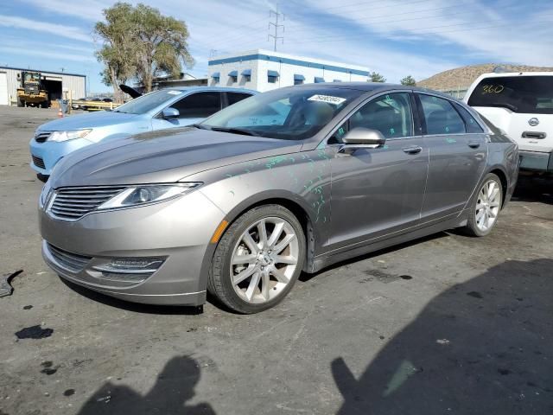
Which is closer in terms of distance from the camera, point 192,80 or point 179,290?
point 179,290

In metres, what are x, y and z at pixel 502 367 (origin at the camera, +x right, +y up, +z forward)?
(1.29, -0.91, 2.65)

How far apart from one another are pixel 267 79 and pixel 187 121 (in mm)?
33822

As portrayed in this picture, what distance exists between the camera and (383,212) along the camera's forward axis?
381 cm

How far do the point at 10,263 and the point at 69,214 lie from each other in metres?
1.42

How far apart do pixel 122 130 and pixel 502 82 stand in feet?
19.9

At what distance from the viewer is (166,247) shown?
2684 millimetres

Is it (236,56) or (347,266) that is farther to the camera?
(236,56)

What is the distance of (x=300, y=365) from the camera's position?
8.45 feet

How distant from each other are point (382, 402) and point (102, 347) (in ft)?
5.20

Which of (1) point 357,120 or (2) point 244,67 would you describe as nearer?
(1) point 357,120

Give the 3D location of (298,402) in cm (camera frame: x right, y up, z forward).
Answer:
(11, -95, 226)

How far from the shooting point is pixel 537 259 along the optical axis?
4.56m

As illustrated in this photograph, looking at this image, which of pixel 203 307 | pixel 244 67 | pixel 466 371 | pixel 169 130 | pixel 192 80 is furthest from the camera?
pixel 192 80

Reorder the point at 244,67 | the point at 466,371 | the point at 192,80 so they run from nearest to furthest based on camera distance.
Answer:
the point at 466,371 < the point at 244,67 < the point at 192,80

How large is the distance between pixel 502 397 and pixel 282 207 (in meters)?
1.67

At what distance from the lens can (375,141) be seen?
11.0ft

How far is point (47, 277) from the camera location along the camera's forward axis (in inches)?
142

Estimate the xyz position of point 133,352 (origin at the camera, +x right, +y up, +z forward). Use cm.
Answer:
(-82, -82, 264)

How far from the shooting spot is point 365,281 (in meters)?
3.81

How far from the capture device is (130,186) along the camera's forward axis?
9.00 ft

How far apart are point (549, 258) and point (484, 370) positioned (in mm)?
2550

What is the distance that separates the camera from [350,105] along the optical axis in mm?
3693
